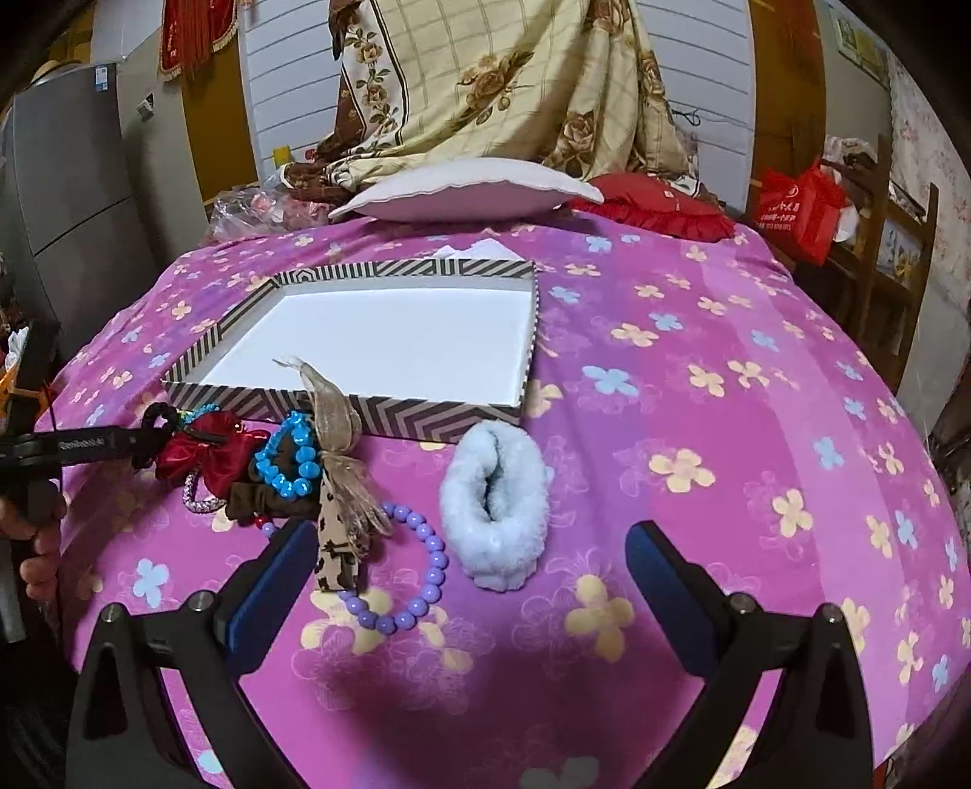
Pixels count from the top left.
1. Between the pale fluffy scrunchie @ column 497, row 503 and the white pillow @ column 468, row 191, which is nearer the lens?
The pale fluffy scrunchie.
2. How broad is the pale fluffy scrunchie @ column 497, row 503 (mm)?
Approximately 47 millimeters.
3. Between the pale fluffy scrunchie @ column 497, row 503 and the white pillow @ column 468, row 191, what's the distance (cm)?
Approximately 50.1 centimeters.
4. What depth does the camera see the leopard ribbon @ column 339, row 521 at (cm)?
Approximately 16.3 centimeters.
